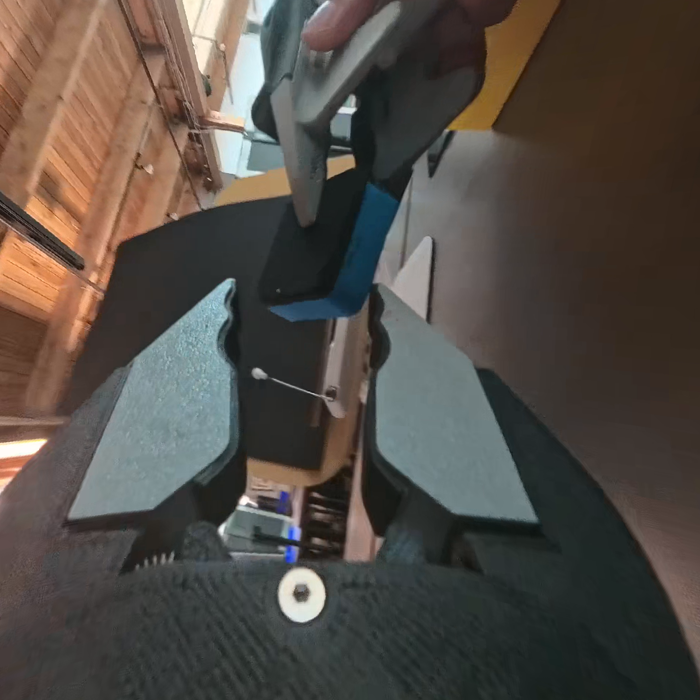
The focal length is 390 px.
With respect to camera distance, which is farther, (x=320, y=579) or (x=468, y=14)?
(x=468, y=14)

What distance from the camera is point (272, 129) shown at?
0.820ft

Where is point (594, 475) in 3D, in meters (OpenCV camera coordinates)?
(0.096, 0.048, 0.174)

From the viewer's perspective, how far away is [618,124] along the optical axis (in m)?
0.186

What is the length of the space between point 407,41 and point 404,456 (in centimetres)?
18.5

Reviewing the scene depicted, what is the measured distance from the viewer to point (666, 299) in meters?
0.153

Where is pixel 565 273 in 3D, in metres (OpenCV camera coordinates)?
(0.106, -0.041, 0.209)

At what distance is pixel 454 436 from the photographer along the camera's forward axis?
0.263ft

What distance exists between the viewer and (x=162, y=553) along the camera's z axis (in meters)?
0.065

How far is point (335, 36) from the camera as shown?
0.144 m

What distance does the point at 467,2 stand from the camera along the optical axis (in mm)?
152

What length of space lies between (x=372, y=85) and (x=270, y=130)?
94mm

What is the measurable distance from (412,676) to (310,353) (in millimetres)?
318

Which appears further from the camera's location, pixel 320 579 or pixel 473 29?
pixel 473 29

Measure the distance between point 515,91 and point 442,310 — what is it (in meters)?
0.178

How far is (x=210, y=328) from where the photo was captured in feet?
0.333

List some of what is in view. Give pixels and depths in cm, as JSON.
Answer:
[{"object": "eraser", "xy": [324, 253], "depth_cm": 13.2}, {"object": "stand", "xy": [188, 283], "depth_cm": 46.1}, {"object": "yellow bin", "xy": [512, 65], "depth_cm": 27.5}, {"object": "brown table", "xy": [624, 359], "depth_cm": 16.7}]
